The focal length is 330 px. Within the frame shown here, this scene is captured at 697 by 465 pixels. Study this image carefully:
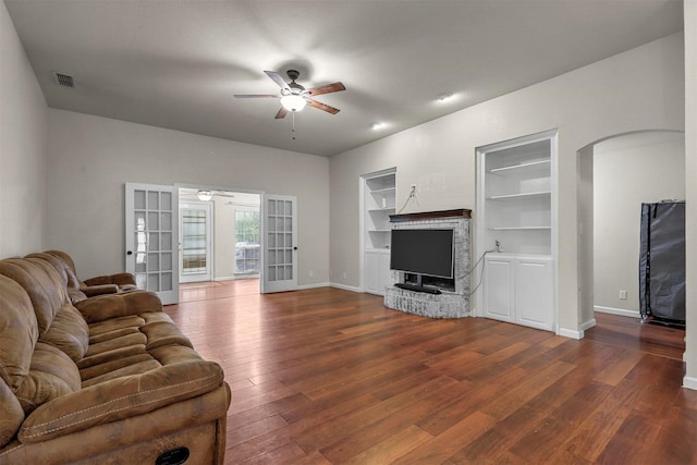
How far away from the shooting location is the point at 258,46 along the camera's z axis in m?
3.26

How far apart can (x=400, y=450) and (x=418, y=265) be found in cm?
366

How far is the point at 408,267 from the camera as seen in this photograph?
549 cm

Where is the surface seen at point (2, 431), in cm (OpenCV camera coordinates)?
(-113, 65, 106)

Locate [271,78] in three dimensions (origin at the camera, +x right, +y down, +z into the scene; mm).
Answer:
(-845, -1691, 3592)

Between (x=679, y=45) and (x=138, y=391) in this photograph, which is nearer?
(x=138, y=391)

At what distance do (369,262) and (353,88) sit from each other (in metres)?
3.62

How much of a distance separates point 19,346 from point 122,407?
0.50 meters

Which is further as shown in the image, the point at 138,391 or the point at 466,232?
the point at 466,232

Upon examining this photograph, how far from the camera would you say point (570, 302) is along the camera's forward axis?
3.86 m

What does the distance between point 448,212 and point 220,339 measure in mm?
3566

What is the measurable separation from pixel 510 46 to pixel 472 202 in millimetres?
2126

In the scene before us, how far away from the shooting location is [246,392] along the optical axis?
251 cm

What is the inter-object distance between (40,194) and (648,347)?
7464mm

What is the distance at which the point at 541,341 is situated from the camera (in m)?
3.71

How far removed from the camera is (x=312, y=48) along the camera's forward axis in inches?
131

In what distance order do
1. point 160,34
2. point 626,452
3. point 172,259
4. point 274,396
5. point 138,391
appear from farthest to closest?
point 172,259, point 160,34, point 274,396, point 626,452, point 138,391

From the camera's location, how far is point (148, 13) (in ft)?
9.20

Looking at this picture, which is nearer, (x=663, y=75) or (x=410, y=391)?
(x=410, y=391)

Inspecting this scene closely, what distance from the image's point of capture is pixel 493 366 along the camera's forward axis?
2982 millimetres

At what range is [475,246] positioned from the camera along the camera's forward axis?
487cm

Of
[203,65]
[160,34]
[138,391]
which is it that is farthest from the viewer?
[203,65]

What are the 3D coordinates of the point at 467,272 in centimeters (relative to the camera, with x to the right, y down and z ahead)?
(178, 60, 486)
